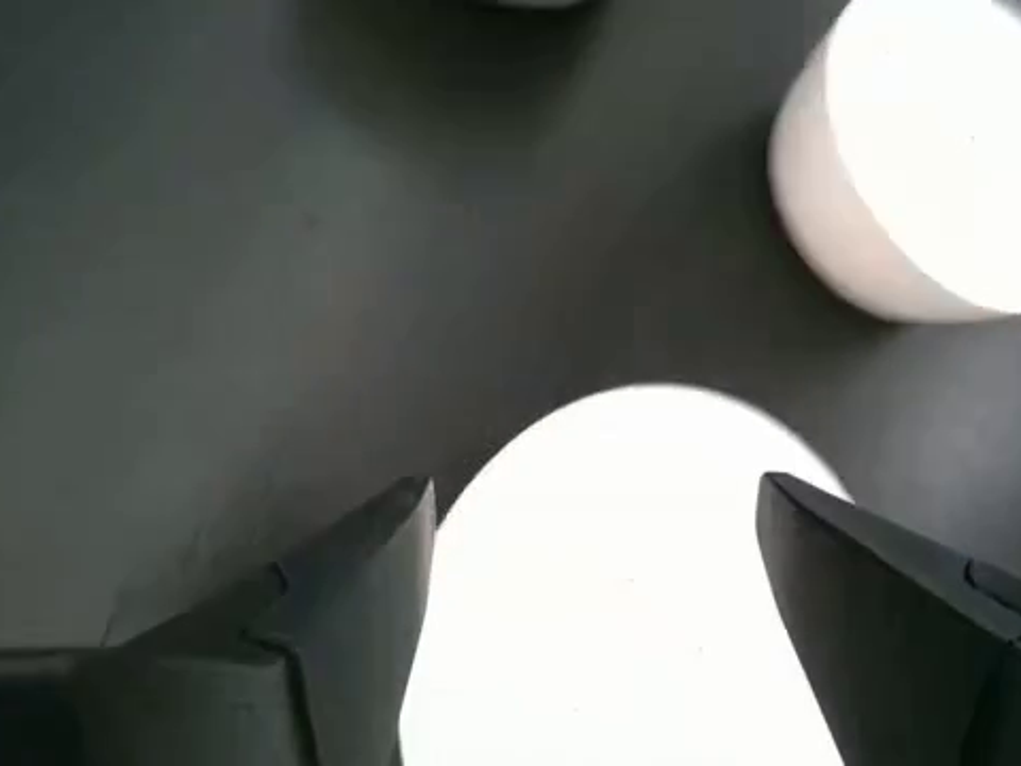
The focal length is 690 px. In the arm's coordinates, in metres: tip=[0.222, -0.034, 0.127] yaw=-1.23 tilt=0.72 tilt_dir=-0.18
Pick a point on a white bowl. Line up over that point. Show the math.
White bowl: pixel (941, 169)
Going straight down, the gripper lands at: (405, 544)
Gap right in the picture ≈ 0.263 m
Gap up in the picture ≈ 0.191 m
Picture right, in the arm's axes = (cos(yaw), sin(yaw)) = (cos(-1.23), sin(-1.23)) = (0.334, -0.942)
Picture up, in the arm's axes = (-sin(yaw), cos(yaw)) = (0.942, 0.334)
Move = gap right · picture right + gap up · picture up = 0.263 · (0.334, -0.942) + 0.191 · (0.942, 0.334) = (0.268, -0.184) m
New position = tip + move = (0.222, -0.034) + (0.268, -0.184) = (0.490, -0.218) m
Length of the move = √(0.268² + (-0.184)²) = 0.325 m
Lined up before the move (within 0.02 m)? 0.325 ≥ 0.02, so no
